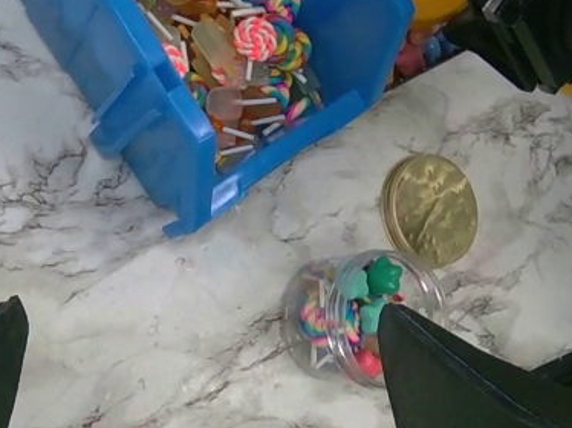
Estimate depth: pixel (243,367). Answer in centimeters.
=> 36.5
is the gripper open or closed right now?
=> it's open
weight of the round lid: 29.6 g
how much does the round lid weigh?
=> it weighs 29.6 g.
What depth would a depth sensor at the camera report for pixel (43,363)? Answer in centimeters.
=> 30.4
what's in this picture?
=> a blue bin full of little candy-shaped pieces sits on a marble-look surface near a small clear jar and a round gold lid.
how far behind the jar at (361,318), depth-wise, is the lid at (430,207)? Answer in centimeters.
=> 9.0
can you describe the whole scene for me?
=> a blue plastic bin holding lots of tiny lollipop and popsicle shapes is on a white and grey marble-patterned surface. below it to the right there's a clear open jar with colorful pieces inside, next to a round gold lid. dark gripper parts show at the edges, and part of a yellow-orange container is visible at the top right.
